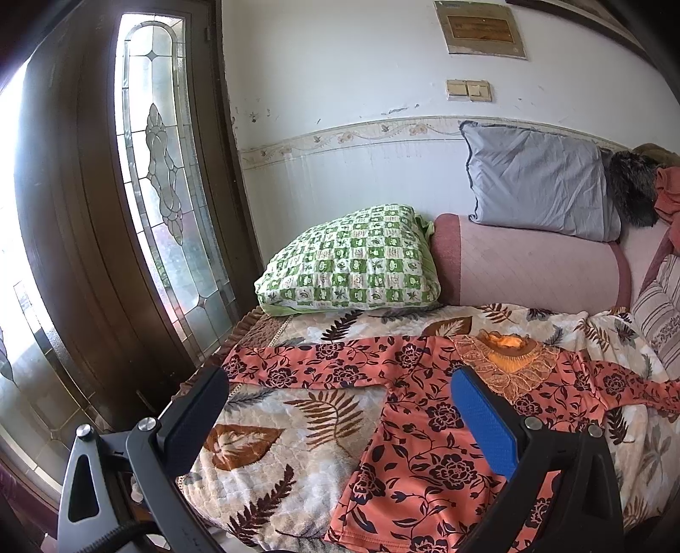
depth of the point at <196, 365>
938 mm.
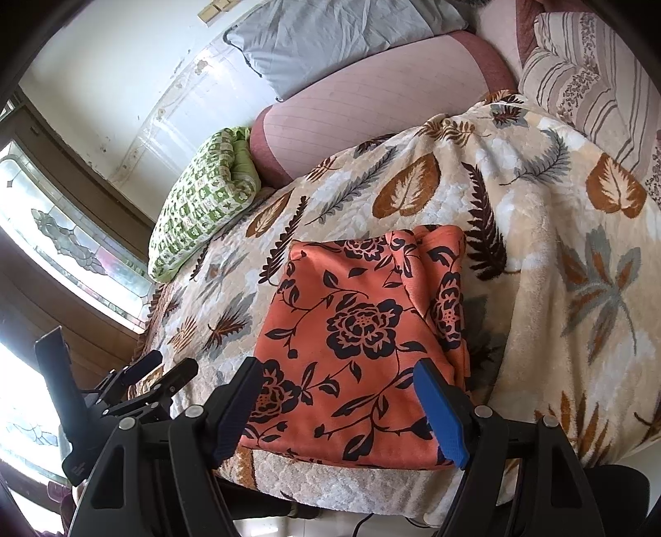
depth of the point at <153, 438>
61 mm.
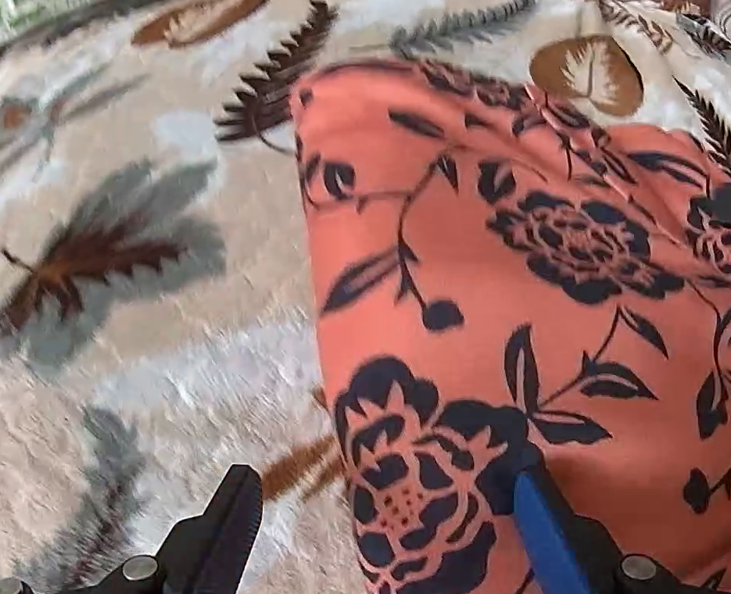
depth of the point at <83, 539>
145 mm.
